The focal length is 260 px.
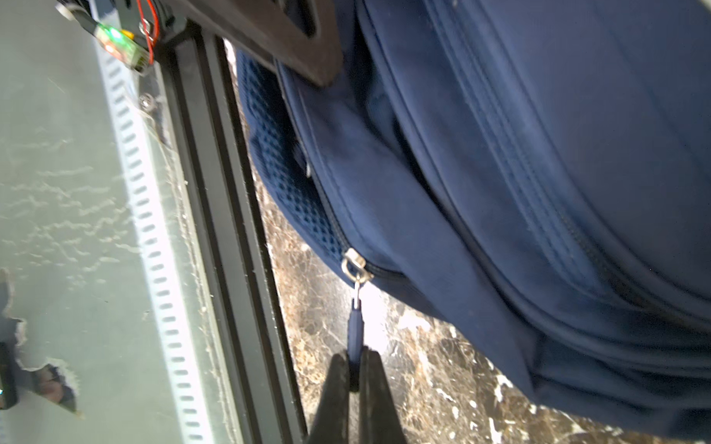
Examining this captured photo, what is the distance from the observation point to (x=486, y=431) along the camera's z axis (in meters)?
0.156

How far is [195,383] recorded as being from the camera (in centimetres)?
22.5

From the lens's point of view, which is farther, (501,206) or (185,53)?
(185,53)

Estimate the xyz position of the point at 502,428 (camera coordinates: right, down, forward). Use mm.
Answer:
(86, 113, 154)

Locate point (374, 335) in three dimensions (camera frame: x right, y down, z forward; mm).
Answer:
(13, 70, 174)

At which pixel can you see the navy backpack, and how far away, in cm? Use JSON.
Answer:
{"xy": [528, 189], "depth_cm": 8.4}

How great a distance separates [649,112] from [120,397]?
1.367 ft

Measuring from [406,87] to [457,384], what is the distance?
0.159m

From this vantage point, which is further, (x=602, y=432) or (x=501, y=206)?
(x=602, y=432)

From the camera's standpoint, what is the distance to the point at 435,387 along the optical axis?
0.164 m

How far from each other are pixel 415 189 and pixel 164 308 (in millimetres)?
249

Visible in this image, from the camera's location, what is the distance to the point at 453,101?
93 mm

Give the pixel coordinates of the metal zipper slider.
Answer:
(354, 264)

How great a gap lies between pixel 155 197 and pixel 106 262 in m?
0.094

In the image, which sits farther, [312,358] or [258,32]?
[312,358]

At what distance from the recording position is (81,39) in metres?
0.238

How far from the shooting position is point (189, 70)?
202mm

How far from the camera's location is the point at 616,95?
0.240ft

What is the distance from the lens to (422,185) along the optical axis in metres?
0.097
